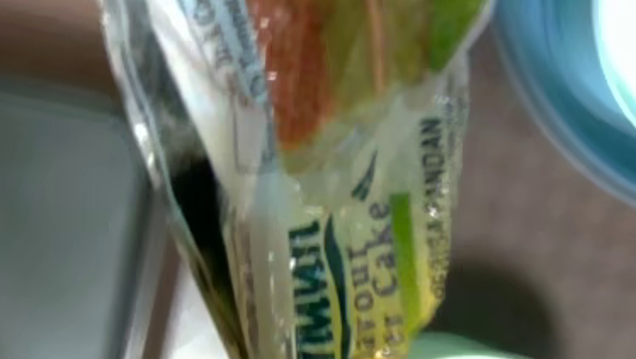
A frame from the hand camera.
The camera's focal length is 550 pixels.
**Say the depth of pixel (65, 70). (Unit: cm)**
19.6 cm

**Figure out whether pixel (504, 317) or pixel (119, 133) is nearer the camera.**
Pixel (119, 133)

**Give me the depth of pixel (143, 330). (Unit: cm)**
21.5 cm

